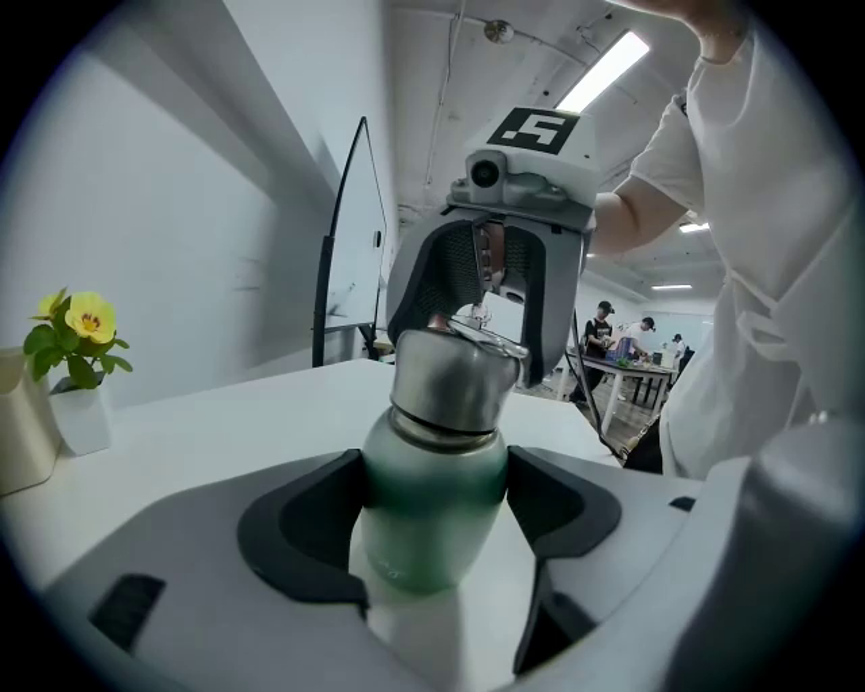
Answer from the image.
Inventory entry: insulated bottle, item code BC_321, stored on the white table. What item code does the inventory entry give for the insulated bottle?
The item code given for the insulated bottle is BC_321.
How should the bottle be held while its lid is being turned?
Grip the body firmly and keep it upright so that it doesn't spin or tip while the lid is turned.
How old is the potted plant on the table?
The photo can't show how old the potted plant is.
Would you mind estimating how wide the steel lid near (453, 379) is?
0.04 metres
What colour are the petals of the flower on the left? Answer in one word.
Yellow
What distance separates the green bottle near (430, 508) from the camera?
0.06 metres
